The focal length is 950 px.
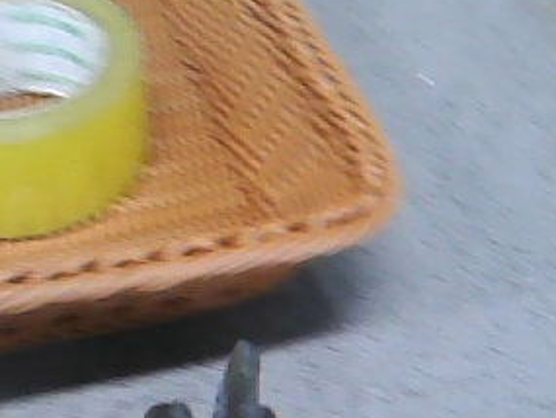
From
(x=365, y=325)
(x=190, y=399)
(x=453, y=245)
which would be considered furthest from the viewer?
(x=453, y=245)

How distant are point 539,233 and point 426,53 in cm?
13.5

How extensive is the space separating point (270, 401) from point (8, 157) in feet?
0.42

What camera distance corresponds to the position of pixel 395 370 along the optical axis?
1.154ft

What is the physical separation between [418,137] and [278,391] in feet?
0.53

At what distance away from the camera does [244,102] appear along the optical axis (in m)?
0.41

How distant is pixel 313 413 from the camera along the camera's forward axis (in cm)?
33.5

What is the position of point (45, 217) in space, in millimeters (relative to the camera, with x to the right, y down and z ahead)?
(-91, 3, 370)

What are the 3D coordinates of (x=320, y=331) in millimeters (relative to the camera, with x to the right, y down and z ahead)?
(16, 46, 363)

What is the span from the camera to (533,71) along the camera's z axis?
1.619ft

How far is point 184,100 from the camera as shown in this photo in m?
0.45

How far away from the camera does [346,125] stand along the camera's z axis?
349 millimetres

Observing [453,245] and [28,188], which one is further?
[453,245]

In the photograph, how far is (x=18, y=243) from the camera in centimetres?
37.6

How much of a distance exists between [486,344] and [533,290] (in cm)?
3.7

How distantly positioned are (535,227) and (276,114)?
0.12 m

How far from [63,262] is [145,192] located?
0.11 metres

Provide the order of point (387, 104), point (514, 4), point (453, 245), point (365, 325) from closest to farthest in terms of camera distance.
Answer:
point (365, 325), point (453, 245), point (387, 104), point (514, 4)

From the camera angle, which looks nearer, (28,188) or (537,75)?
(28,188)

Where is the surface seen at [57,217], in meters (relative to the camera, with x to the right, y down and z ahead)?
(-0.087, 0.003, 0.373)

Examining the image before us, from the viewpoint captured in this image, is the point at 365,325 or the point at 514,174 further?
the point at 514,174

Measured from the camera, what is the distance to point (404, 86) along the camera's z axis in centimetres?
48.1

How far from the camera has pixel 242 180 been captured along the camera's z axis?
404 millimetres
